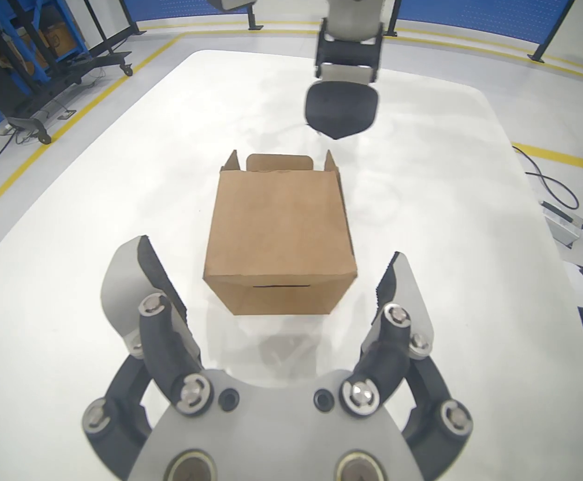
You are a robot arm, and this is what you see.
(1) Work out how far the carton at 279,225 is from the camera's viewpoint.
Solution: Approximately 12.9 cm
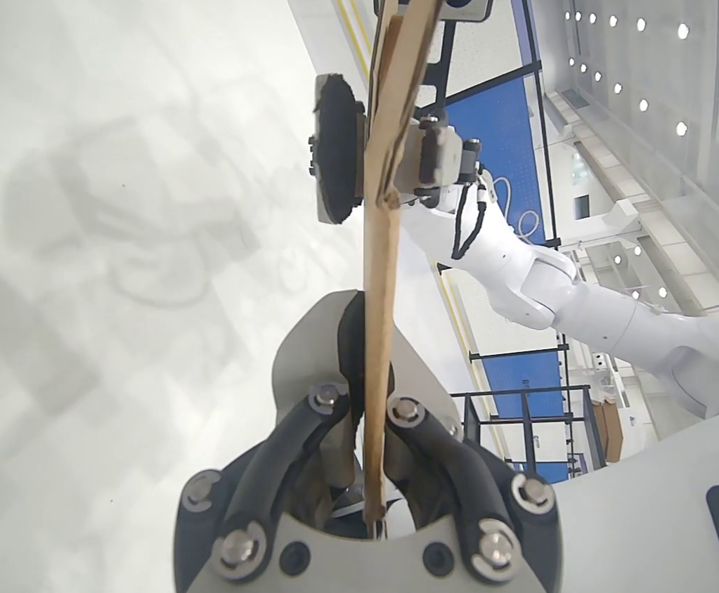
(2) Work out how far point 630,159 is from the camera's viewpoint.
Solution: Approximately 497.2 cm
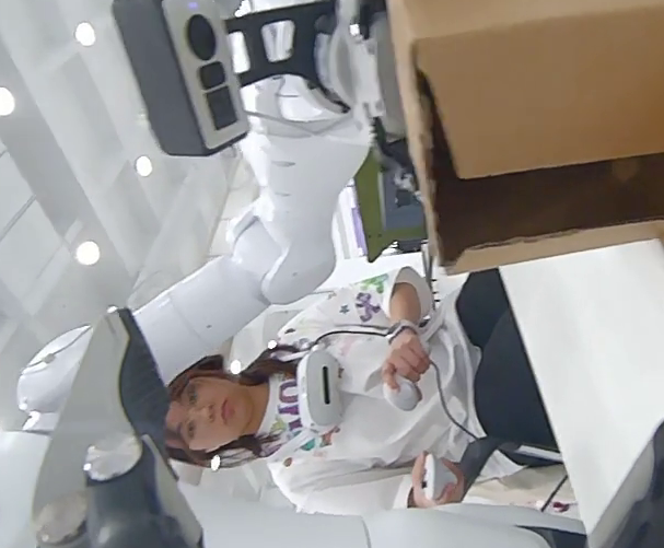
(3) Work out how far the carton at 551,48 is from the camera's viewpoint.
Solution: Approximately 12.4 cm
